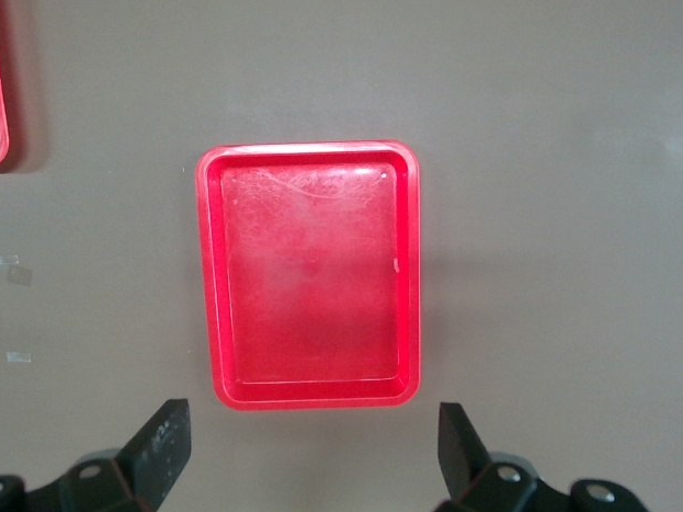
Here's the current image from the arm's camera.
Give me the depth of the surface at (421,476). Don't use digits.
fifty-nine centimetres
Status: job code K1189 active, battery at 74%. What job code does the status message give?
K1189
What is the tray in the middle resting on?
A grey surface
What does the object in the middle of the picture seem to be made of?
It seems to be made of shiny plastic.
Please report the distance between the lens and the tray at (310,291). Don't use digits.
fifty-five centimetres
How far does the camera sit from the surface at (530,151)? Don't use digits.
fifty-two centimetres
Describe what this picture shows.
An empty red rectangular tray sits on a plain grey surface, with two black gripper fingers at the bottom and part of another red object at the left edge.
